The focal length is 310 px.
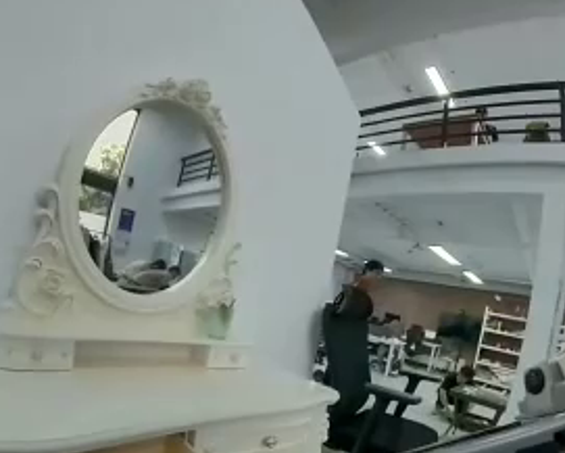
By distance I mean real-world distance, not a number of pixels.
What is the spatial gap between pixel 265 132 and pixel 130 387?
93.3cm

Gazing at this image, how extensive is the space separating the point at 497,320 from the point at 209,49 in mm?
5728

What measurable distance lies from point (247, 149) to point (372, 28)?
4.043m

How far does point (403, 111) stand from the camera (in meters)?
3.752

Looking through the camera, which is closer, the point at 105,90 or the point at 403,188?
the point at 105,90

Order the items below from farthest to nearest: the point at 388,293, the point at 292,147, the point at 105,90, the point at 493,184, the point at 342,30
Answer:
the point at 388,293
the point at 342,30
the point at 493,184
the point at 292,147
the point at 105,90

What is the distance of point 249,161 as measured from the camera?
3.675 feet

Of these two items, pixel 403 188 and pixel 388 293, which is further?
pixel 388 293

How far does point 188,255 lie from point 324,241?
2.184 feet

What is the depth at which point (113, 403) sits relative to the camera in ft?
1.694

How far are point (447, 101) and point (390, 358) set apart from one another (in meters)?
4.297

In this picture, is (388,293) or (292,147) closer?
(292,147)

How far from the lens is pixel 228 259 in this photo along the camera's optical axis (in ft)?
3.443

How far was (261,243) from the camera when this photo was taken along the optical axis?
115.9cm

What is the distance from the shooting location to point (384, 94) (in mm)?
5289

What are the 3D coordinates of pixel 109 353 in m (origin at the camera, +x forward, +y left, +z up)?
(0.709, 0.447, -0.298)

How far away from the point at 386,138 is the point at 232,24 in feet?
10.113

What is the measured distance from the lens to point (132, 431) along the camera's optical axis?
0.437 meters

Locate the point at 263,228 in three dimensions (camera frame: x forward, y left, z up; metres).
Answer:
(1.171, 0.069, -0.006)

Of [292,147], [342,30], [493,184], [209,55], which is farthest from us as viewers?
[342,30]

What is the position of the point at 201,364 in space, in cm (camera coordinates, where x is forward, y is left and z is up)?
(86.6, 25.1, -39.8)

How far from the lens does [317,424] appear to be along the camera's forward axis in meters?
0.746

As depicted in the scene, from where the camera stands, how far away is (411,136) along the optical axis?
11.651 feet
